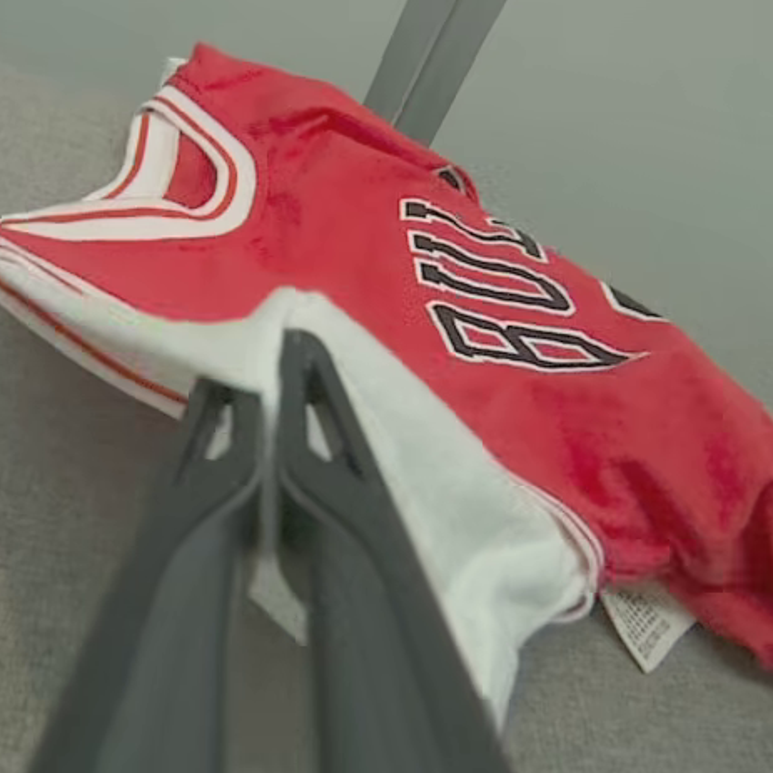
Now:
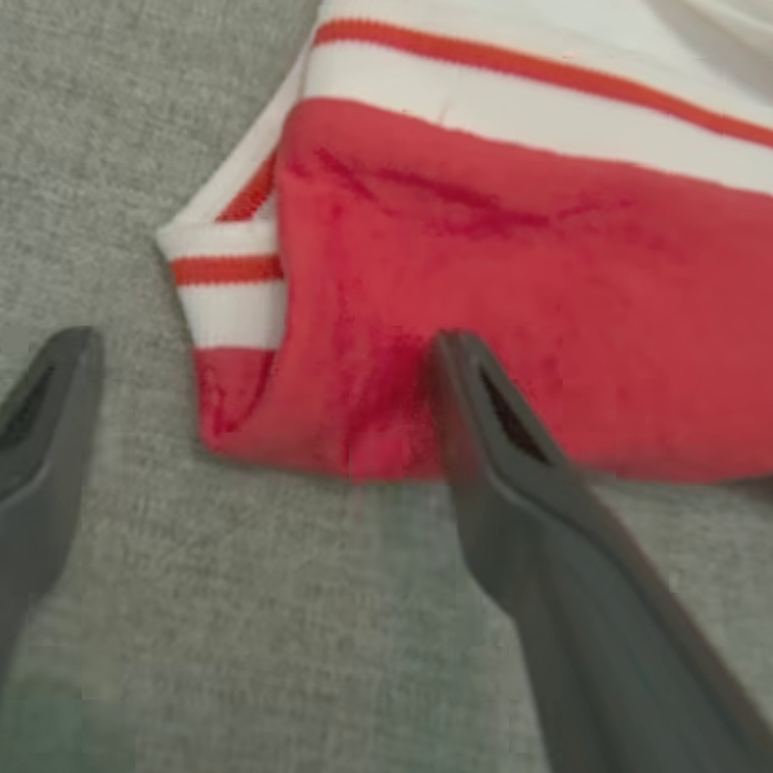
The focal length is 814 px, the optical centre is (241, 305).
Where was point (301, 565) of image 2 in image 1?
out of view
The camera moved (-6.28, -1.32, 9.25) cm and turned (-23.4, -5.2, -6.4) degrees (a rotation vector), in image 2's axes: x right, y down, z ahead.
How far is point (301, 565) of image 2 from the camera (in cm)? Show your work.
Match in image 1: out of view, so can't triangulate
Estimated depth ≈ 9.7 cm
